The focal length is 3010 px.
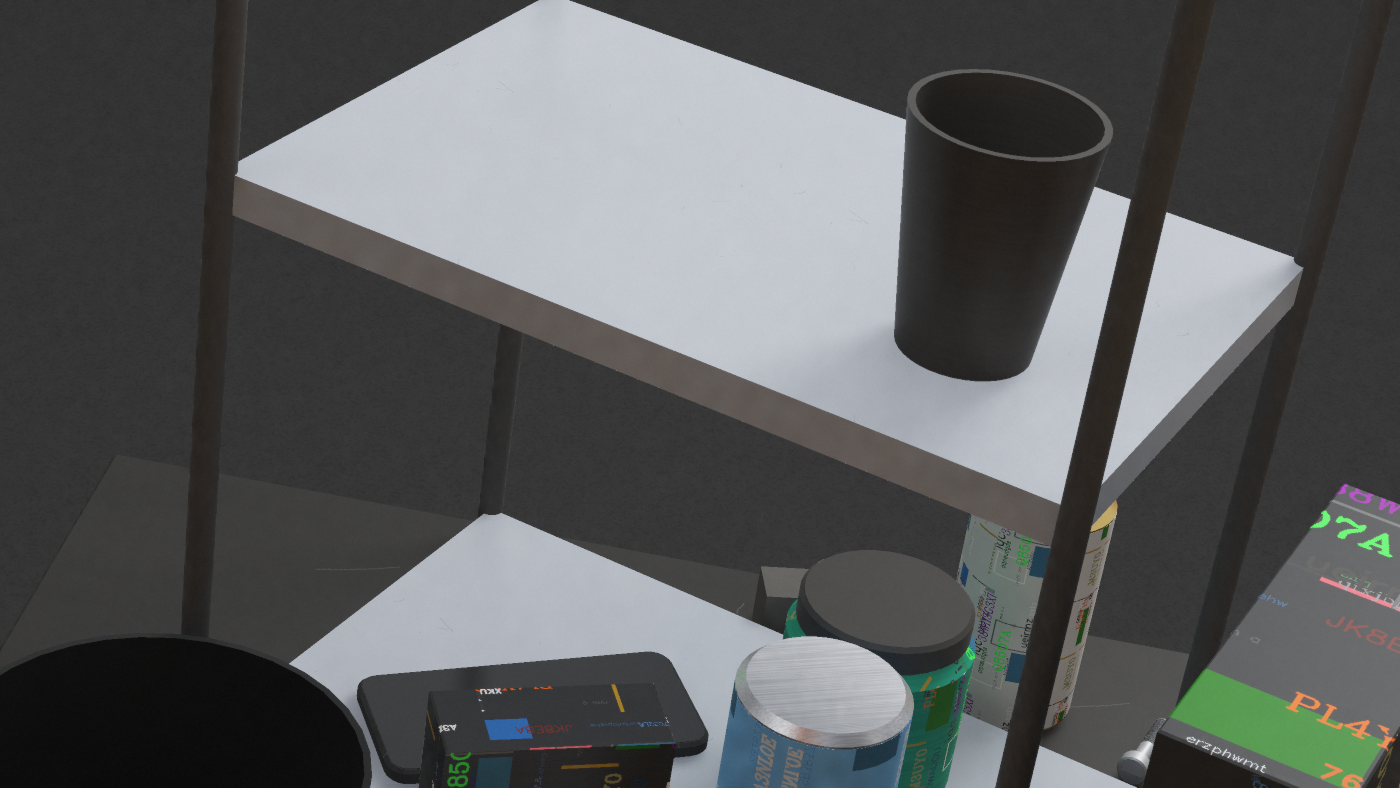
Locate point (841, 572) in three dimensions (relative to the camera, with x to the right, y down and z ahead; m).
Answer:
(0.062, 0.079, 1.327)

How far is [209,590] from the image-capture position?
1272 millimetres

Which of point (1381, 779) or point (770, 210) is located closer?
point (1381, 779)

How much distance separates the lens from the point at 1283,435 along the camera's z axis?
336.3 centimetres

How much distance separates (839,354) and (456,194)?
0.175m

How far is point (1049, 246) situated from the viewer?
3.545 ft

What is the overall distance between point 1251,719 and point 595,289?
1.076 ft

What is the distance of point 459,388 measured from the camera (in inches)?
126.47

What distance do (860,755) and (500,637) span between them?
0.871ft

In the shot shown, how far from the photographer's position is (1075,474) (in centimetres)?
102.9

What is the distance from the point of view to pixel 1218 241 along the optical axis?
1.239 meters

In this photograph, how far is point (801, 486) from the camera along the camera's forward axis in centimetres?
313.4

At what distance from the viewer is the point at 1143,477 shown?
10.640 feet

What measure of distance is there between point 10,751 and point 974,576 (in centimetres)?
44.7

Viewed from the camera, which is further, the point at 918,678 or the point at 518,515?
the point at 518,515

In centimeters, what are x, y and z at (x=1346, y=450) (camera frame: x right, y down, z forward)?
(72.1, 6.3, 335.3)
